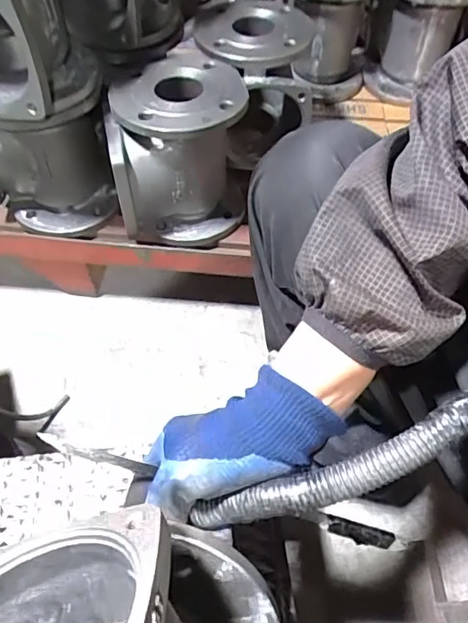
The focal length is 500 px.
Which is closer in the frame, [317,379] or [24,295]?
[317,379]

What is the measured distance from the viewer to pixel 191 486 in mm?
293

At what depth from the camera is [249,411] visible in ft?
0.986

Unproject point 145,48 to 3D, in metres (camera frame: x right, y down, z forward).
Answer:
(-0.116, -0.343, 0.655)

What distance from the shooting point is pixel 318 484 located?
285mm

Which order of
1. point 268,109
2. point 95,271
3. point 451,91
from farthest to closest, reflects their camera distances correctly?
1. point 268,109
2. point 95,271
3. point 451,91

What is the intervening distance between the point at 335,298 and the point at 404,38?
81.6 centimetres

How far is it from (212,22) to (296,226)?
1.694ft

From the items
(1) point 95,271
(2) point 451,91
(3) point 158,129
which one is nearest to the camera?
(2) point 451,91

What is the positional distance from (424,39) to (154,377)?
74.8 cm

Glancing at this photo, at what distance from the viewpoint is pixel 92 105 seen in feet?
2.066

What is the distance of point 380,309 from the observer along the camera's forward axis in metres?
0.278

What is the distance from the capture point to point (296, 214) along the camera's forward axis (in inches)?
14.67

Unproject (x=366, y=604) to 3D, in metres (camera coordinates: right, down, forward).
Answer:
(0.153, 0.338, 0.576)

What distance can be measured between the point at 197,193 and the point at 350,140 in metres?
0.385

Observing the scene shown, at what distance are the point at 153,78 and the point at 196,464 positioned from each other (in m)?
0.532

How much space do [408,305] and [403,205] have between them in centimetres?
5.8

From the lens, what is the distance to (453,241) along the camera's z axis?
0.266m

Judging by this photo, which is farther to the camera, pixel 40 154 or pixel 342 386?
pixel 40 154

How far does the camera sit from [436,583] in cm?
56.9

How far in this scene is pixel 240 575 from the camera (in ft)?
1.004

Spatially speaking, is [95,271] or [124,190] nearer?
[124,190]

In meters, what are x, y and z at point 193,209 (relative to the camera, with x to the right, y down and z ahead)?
(-0.061, -0.151, 0.743)
